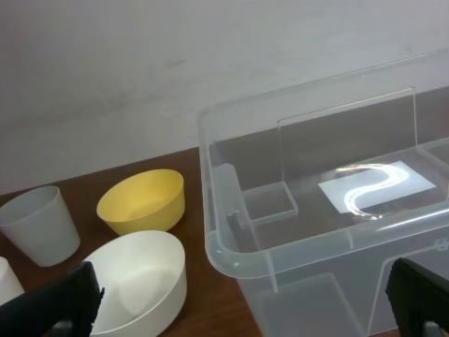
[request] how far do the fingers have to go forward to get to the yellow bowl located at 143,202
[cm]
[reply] Approx. 30.8 cm.
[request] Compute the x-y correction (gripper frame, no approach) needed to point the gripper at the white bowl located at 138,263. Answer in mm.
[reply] To center the white bowl located at 138,263 on the tool axis, the gripper moves 121 mm to the left and 172 mm down.
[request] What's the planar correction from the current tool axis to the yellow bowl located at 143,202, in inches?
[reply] To line the gripper up with the yellow bowl located at 143,202 in its own frame, it should move 6.0 in to the left and 6.6 in down.
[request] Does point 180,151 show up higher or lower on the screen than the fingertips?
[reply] In the camera image, point 180,151 appears higher than the fingertips.
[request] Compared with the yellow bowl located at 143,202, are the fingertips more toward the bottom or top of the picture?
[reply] The fingertips are closer to the bottom edge than the yellow bowl located at 143,202.
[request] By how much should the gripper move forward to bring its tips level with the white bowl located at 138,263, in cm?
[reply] 18.7 cm forward.
